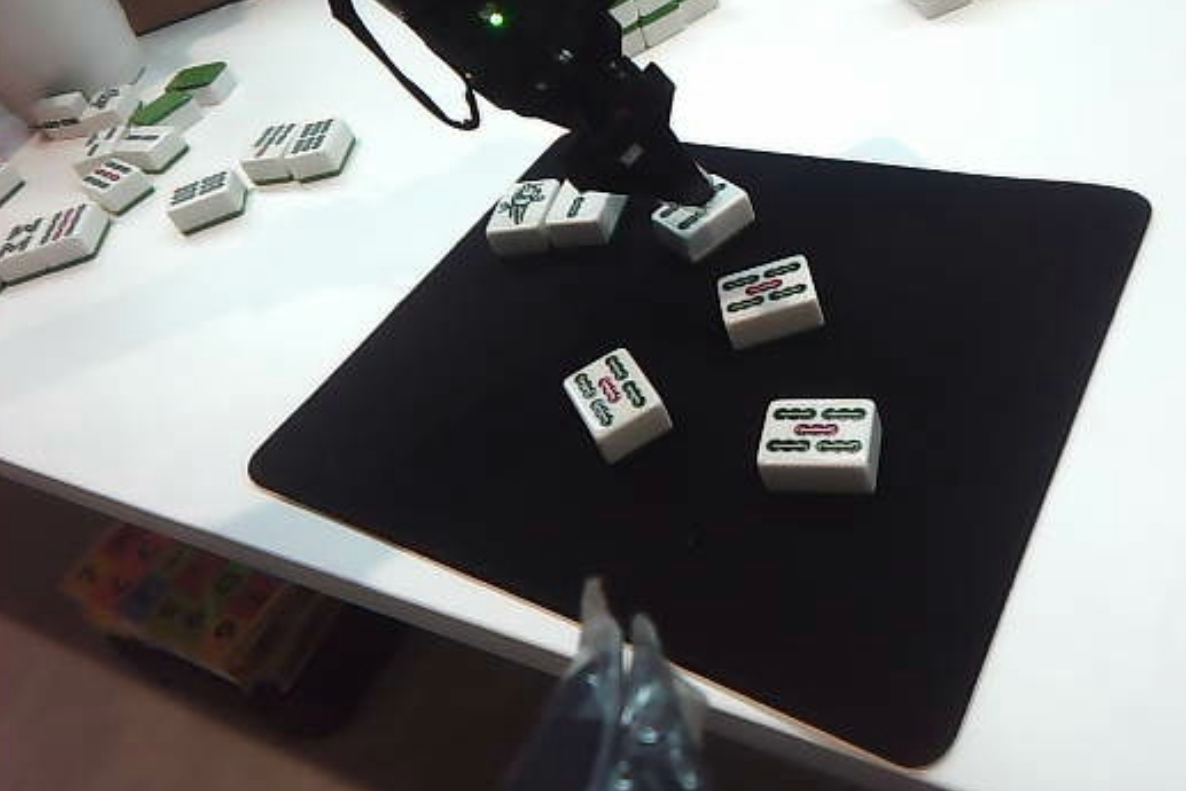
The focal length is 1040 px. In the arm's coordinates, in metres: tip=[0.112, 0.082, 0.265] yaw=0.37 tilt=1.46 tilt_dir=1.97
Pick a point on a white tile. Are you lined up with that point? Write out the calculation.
White tile: at (618, 402)
Spot straight below the gripper: below the image
Offset right in the image ≈ -0.101 m
Offset up in the image ≈ 0.256 m
Image right, in the arm's axes = (cos(yaw), sin(yaw)) = (cos(0.37), sin(0.37)) = (0.932, 0.362)
Image up, in the arm's axes = (-sin(yaw), cos(yaw)) = (-0.362, 0.932)
Move = offset right · image right + offset up · image up = -0.101 · (0.932, 0.362) + 0.256 · (-0.362, 0.932) = (-0.187, 0.202) m
New position = tip + move = (0.112, 0.082) + (-0.187, 0.202) = (-0.075, 0.284) m
Distance to move = √((-0.187)² + 0.202²) = 0.275 m
Lined up (within 0.02 m)? 0.275 ≥ 0.02, so no
